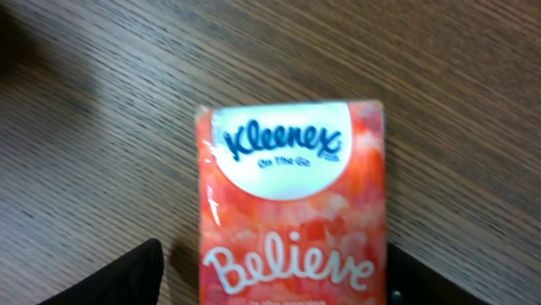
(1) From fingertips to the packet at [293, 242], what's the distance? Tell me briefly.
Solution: The distance from the fingertips to the packet at [293, 242] is 0.025 meters.
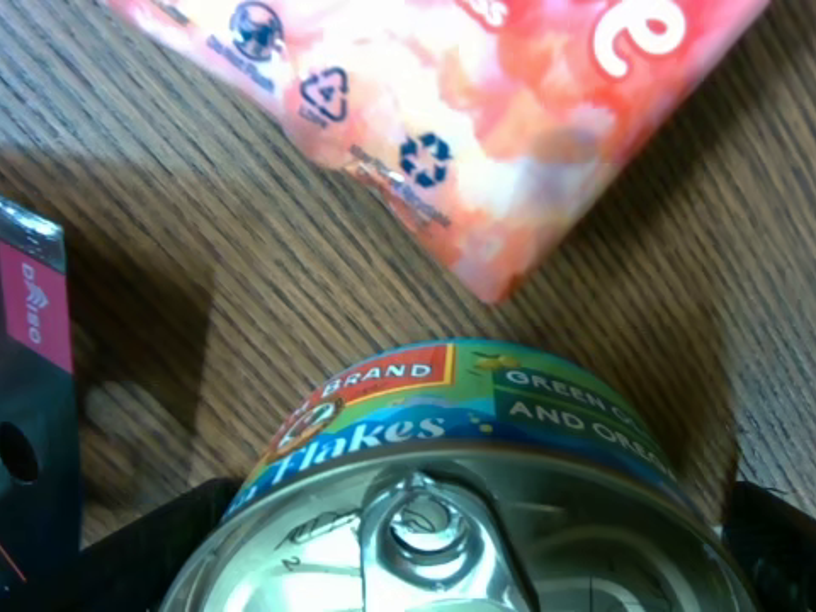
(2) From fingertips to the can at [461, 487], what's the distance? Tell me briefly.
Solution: The distance from the fingertips to the can at [461, 487] is 0.035 meters.
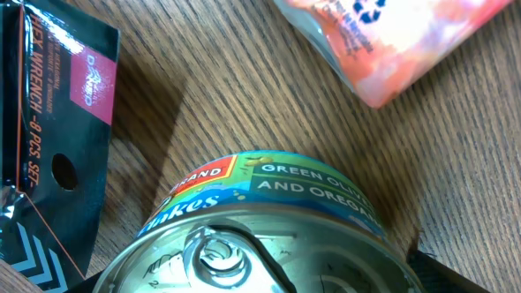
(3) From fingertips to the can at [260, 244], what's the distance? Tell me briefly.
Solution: The distance from the fingertips to the can at [260, 244] is 0.039 meters.
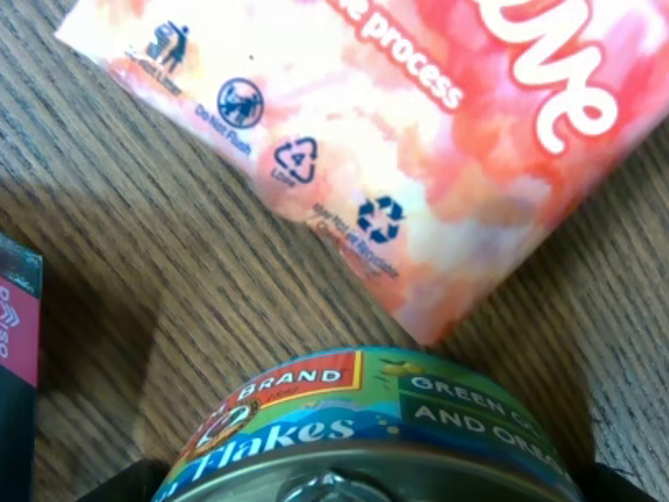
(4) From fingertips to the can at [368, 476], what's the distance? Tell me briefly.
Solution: The distance from the fingertips to the can at [368, 476] is 0.038 meters.
